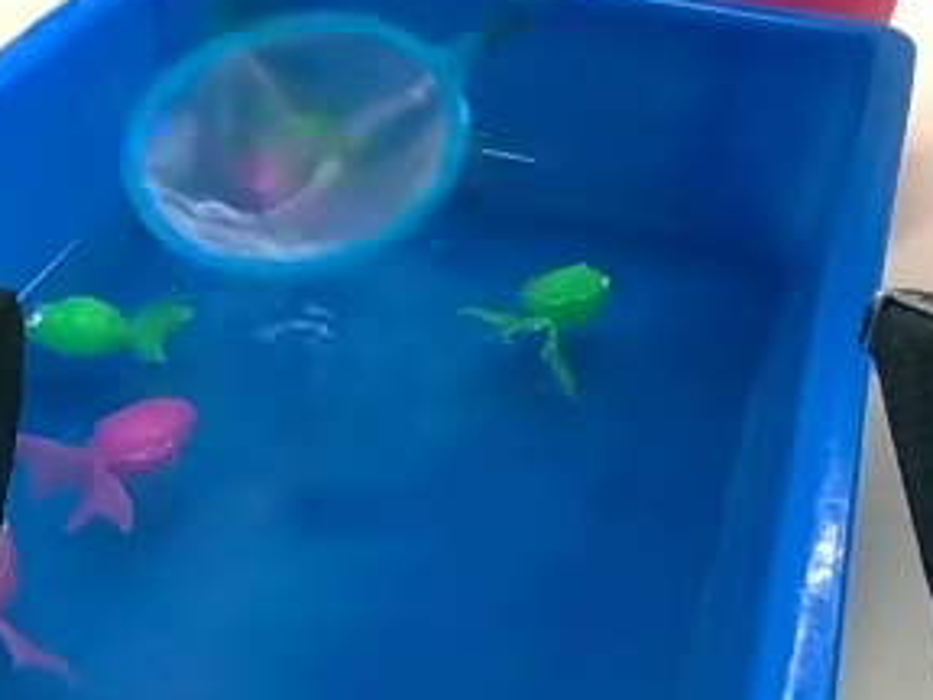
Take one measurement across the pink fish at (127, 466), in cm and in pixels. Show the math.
True size ≈ 3.1 cm
Opposite edges: (36, 494), (179, 452)
Size in the image = sqrt((179 - 36)^2 + (494 - 452)^2) = 149 px
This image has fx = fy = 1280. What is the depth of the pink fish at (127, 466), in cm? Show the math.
Distance = focal length * true size / size in the image = 1280 * 3.1 / 149 = 26.6 cm
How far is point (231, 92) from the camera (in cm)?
32.2
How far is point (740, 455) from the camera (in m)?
0.28
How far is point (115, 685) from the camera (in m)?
0.23
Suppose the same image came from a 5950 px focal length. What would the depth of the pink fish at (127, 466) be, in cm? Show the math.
Distance = focal length * true size / size in the image = 5950 * 3.1 / 149 = 123.8 cm
